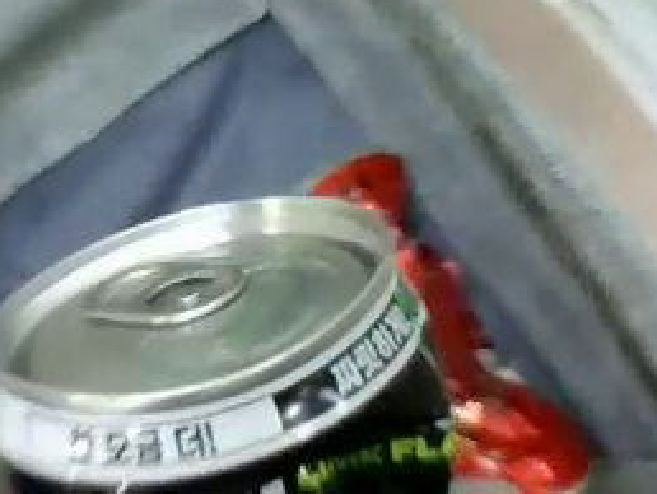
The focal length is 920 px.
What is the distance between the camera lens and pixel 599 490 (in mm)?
285

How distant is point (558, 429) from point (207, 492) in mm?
174

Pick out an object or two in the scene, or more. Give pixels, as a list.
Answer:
- black can (210,370)

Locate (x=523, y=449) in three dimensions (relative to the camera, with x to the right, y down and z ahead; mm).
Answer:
(56, 57, 254)

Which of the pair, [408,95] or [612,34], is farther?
[612,34]

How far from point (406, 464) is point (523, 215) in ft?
0.689

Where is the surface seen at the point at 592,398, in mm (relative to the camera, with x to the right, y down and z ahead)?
(88, 50, 296)

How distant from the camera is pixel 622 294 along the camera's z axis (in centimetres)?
23.6

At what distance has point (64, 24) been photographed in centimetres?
32.2

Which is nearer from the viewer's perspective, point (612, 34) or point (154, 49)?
point (154, 49)

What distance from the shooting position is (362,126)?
0.331 m

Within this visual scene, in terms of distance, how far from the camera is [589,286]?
0.988ft

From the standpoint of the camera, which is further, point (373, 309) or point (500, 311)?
point (500, 311)

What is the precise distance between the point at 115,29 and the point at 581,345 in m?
0.205

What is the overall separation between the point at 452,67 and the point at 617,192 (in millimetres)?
93

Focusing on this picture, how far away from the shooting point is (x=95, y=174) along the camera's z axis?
344 millimetres

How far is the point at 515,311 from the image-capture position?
30.8cm

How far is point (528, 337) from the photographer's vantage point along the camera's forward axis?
1.001ft
